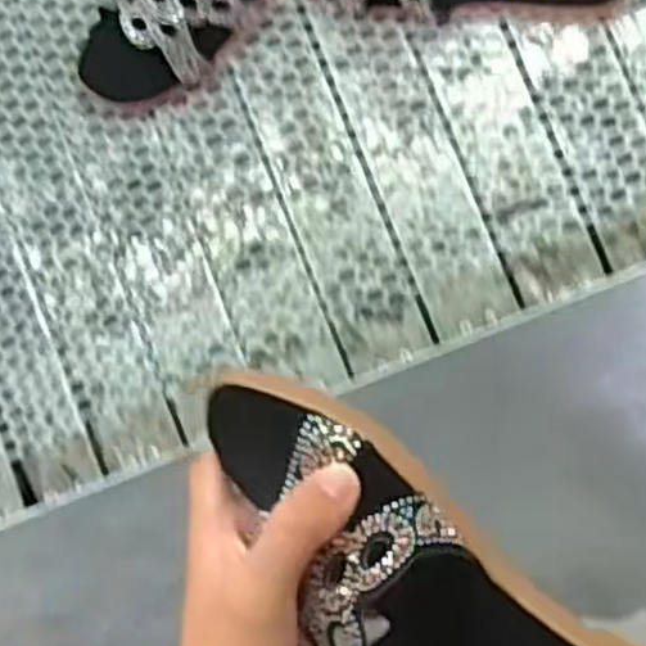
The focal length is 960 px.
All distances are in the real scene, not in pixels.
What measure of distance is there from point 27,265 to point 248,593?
45.9 cm

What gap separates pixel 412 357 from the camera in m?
0.679

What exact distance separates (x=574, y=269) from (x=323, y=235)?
182 mm

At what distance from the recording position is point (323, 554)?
0.353m

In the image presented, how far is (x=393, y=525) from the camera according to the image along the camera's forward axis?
1.106 feet

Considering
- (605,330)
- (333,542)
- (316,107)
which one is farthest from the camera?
(316,107)

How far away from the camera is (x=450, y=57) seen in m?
0.690

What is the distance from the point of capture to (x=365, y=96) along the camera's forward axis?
69.8 centimetres

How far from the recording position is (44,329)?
73.8 cm

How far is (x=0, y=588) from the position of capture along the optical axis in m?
0.723

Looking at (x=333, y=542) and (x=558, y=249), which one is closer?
(x=333, y=542)

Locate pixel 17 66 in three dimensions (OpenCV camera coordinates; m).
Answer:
(-0.230, -0.195, 0.741)

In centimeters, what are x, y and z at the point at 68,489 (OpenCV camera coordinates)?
(-18.7, 12.3, 72.9)

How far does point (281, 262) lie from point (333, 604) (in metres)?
0.384

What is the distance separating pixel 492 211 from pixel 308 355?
168mm

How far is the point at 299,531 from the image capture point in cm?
35.1

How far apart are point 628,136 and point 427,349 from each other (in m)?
0.208

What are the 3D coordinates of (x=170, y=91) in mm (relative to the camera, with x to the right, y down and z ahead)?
(-113, -172, 719)

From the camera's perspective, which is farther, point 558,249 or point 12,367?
point 12,367

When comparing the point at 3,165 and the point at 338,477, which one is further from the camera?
the point at 3,165

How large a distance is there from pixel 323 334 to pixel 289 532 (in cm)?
35.3

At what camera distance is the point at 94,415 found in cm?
73.1

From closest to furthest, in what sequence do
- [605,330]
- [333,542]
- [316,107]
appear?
[333,542] → [605,330] → [316,107]
